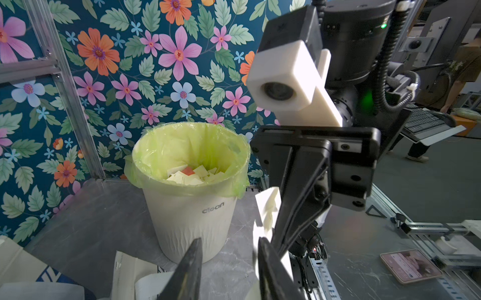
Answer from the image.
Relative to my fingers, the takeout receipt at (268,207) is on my right.
